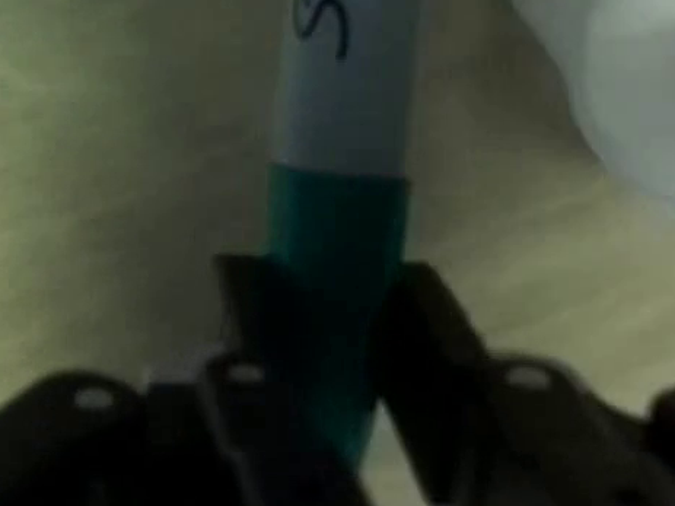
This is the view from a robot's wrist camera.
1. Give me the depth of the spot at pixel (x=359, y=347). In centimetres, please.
Approx. 16.2 centimetres.
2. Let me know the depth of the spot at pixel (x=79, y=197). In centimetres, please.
Approx. 31.1 centimetres.
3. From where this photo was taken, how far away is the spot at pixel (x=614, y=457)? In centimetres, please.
Approx. 11.2 centimetres.
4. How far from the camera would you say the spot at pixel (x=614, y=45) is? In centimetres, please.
Approx. 33.4 centimetres.
